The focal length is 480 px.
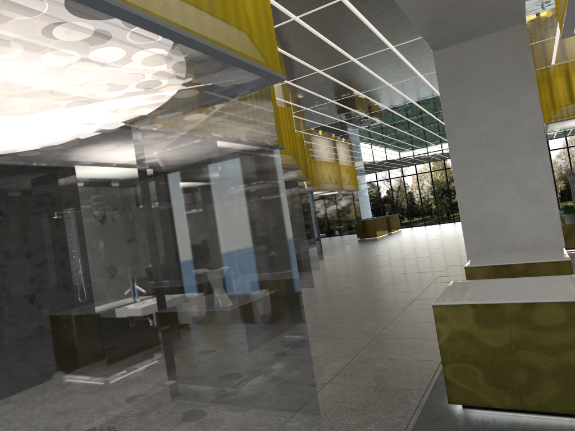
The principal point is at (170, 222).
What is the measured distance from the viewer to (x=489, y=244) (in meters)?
9.79

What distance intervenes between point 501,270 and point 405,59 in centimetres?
729

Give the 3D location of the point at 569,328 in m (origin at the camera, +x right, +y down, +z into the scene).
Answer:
(3.63, 0.97, 4.38)

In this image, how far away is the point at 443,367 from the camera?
5.02m

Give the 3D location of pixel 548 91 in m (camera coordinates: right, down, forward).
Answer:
(11.99, -4.16, 15.19)

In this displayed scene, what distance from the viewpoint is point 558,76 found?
15.0 m

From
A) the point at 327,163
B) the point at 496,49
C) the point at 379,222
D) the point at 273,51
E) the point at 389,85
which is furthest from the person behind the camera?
the point at 379,222

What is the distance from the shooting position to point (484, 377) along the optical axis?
189 inches

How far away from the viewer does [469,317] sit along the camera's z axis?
485 cm

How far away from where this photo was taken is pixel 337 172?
110 feet

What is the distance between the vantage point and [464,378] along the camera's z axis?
4910 mm

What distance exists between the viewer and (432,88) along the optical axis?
1598 cm

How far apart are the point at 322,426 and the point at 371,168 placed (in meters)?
41.8

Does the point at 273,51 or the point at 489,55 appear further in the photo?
the point at 489,55

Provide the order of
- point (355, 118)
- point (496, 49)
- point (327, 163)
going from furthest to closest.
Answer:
1. point (327, 163)
2. point (355, 118)
3. point (496, 49)

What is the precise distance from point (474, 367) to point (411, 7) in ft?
18.9

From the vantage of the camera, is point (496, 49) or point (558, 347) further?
point (496, 49)

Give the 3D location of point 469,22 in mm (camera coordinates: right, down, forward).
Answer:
(5469, -3667, 8753)

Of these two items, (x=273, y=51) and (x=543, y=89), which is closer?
(x=273, y=51)

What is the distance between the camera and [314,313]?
11217 mm

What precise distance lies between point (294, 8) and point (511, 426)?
22.7 feet

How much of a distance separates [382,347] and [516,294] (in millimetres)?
3120

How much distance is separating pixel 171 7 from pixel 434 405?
493 cm
